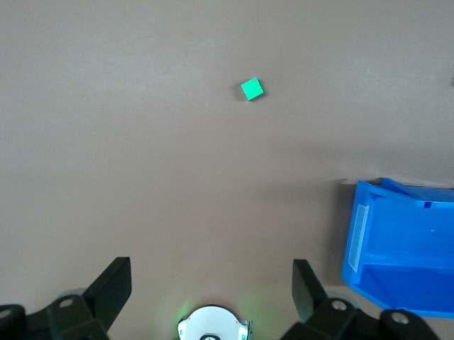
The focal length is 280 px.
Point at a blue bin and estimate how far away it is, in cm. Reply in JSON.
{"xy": [399, 258], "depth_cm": 64.5}
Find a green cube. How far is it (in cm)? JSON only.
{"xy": [252, 90], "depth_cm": 55.7}
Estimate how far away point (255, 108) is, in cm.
58.0
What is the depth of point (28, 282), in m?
0.723
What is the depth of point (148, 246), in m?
0.675
